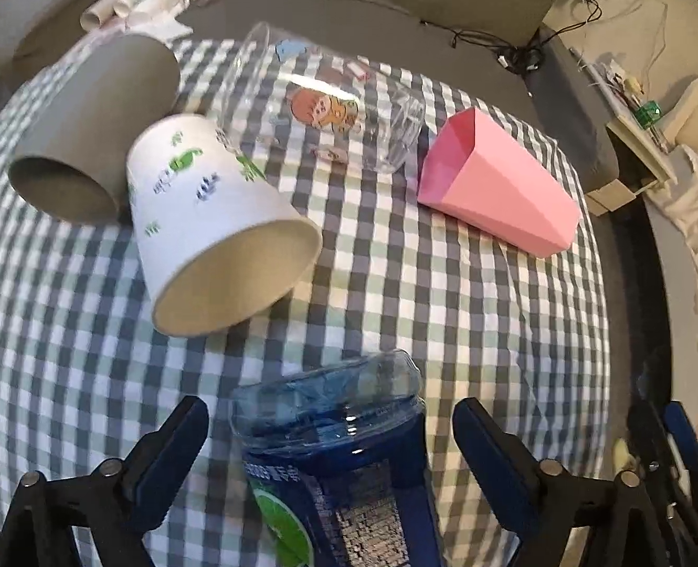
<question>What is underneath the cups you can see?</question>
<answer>A checked tablecloth</answer>
<question>Depth of the checked cloth @ (448, 319) from the viewer? (in millimeters)</question>
<answer>175</answer>
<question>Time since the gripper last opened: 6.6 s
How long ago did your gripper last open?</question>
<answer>My gripper last opened 6.6 s ago.</answer>
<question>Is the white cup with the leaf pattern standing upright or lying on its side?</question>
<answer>It is lying on its side.</answer>
<question>Need depth of point (252, 314) from the camera. (in millimeters)</question>
<answer>148</answer>
<question>Checking: how far is the blue cup @ (343, 482) from my camera right now? (in millimeters)</question>
<answer>79</answer>
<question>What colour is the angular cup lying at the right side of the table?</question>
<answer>Pink</answer>
<question>Quick one: point (528, 161) nearer the lens than point (465, 98)?</question>
<answer>yes</answer>
